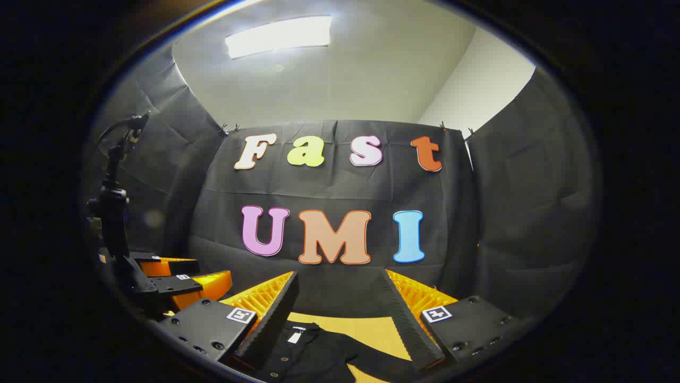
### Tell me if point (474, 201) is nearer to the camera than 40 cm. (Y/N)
N.

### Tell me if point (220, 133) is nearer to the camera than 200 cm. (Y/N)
Y.

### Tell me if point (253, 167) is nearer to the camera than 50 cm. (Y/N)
N.

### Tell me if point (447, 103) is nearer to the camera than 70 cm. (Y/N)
N.

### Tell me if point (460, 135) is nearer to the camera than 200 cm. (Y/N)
Y.

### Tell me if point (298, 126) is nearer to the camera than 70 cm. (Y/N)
N.

